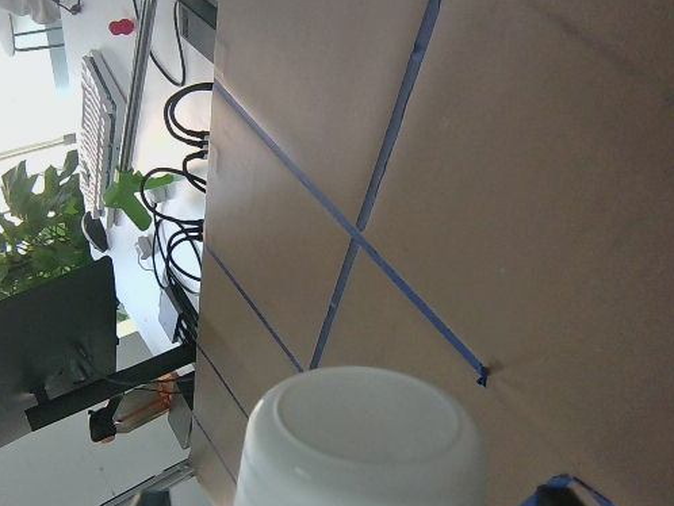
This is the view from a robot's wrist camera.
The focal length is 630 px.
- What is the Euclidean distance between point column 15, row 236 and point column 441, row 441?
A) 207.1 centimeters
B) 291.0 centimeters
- B
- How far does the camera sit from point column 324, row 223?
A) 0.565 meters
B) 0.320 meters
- A
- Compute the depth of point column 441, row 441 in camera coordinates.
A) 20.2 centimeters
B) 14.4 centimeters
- B
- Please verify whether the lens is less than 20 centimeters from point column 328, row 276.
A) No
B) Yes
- A
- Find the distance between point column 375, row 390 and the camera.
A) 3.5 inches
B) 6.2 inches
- B
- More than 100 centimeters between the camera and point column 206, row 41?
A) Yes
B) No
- B
